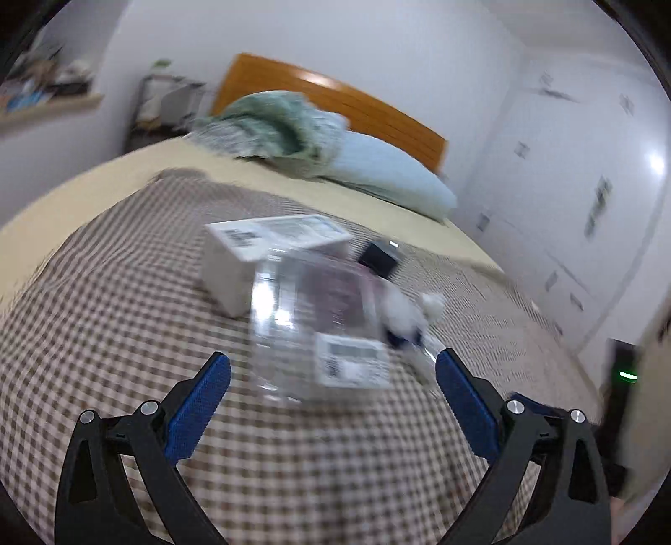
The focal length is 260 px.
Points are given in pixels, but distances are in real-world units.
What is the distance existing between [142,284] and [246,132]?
79.0 cm

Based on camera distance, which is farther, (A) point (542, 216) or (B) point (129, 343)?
(A) point (542, 216)

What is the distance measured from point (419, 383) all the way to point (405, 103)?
1.969 m

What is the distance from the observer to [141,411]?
0.185 feet

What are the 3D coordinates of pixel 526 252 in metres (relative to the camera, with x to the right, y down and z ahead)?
(1.351, -0.204, 1.417)

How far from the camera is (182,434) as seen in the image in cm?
6.0

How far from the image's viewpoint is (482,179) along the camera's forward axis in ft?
6.206

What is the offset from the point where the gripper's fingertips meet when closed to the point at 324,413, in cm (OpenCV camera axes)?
(-0.6, 7.2, 5.9)

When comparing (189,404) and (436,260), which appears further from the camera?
(436,260)

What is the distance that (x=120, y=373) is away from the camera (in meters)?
0.135

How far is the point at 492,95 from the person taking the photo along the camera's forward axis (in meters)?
1.522

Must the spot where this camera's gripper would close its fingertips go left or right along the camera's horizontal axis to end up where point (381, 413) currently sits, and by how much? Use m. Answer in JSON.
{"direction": "right", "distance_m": 0.044}

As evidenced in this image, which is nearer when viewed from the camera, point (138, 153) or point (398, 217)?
point (138, 153)

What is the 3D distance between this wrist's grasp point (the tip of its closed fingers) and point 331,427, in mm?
94

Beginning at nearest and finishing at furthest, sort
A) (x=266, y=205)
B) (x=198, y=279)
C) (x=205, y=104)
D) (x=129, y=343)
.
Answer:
(x=129, y=343)
(x=198, y=279)
(x=266, y=205)
(x=205, y=104)

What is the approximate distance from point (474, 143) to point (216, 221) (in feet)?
7.625

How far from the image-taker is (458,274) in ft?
2.361

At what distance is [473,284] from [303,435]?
0.720 meters

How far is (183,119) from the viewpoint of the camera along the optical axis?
121.4 cm

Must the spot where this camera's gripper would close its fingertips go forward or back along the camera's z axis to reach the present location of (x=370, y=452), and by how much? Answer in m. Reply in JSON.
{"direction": "forward", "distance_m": 0.041}

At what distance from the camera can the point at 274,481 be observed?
128 millimetres

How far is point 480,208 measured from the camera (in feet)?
6.185

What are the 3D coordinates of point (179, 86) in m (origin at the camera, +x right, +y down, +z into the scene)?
(-0.932, -1.191, 1.020)

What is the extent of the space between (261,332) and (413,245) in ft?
2.195

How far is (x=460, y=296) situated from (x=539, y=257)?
4.337ft

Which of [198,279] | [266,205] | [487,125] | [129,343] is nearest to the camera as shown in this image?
[129,343]

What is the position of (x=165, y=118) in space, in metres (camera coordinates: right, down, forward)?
(-1.021, -1.004, 1.100)
